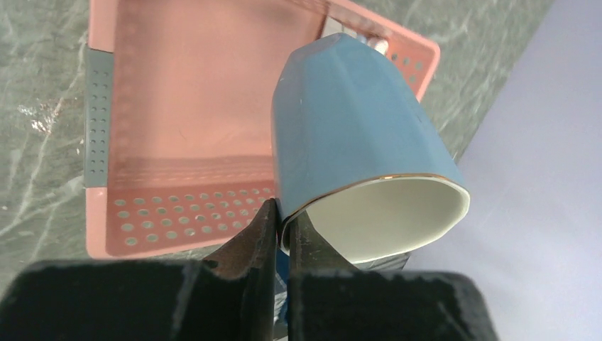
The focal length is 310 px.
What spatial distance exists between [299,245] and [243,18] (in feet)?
0.758

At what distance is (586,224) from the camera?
1.810 ft

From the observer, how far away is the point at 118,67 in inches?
8.89

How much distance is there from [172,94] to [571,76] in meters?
0.689

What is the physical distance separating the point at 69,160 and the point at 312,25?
24.3 cm

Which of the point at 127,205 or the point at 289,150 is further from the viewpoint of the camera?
the point at 127,205

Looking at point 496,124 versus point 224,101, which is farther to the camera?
point 496,124

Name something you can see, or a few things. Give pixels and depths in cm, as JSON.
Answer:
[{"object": "pale blue cup", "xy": [355, 121], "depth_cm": 12.0}]

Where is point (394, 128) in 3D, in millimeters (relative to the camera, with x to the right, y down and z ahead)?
(36, -17, 117)

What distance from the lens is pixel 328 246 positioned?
0.090 meters

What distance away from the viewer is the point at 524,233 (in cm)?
62.3

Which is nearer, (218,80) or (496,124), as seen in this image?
(218,80)

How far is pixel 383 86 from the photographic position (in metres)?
0.133

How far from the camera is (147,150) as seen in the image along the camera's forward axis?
27.1 centimetres

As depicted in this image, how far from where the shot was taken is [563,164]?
573mm

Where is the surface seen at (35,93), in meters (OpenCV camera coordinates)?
(-0.182, -0.054, 0.208)

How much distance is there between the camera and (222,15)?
0.811 ft

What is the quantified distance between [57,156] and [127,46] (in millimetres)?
102
